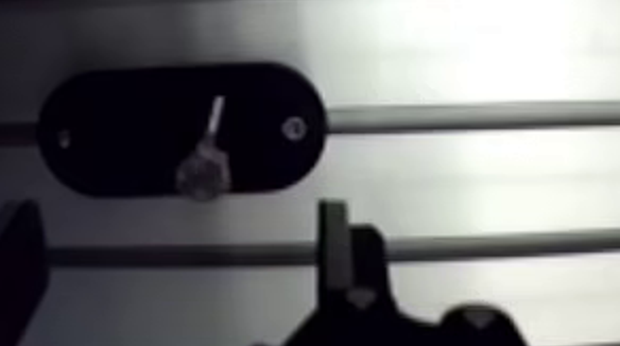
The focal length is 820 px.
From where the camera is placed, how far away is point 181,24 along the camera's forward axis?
282 millimetres

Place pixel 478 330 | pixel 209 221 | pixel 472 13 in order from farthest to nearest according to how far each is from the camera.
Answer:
pixel 209 221
pixel 472 13
pixel 478 330

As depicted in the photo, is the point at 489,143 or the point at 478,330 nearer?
the point at 478,330

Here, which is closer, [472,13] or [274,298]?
[472,13]

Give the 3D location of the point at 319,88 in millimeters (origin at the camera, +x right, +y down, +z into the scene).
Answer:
(3, -30, 286)

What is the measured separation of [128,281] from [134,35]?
0.312 ft

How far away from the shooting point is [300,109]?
0.278 m

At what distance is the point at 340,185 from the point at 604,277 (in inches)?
4.34

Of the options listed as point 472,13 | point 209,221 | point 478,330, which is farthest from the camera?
point 209,221

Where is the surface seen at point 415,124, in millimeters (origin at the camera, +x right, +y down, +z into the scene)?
(38, -18, 294)

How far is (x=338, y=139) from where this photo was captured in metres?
0.291

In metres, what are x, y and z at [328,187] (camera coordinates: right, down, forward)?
(0.007, 0.005, 0.296)

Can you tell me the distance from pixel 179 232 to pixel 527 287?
0.134 meters

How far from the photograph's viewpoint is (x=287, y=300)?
1.018ft

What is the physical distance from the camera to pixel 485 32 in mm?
279

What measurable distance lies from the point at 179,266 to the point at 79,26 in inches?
3.85

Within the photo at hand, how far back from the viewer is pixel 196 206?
0.980ft

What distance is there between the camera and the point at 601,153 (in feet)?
0.948

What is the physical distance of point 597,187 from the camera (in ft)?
0.960

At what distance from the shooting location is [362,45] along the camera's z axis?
282 millimetres

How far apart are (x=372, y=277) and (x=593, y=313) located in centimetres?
19.3

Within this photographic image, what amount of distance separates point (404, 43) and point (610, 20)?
7.6 centimetres

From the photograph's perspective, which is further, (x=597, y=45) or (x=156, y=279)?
(x=156, y=279)
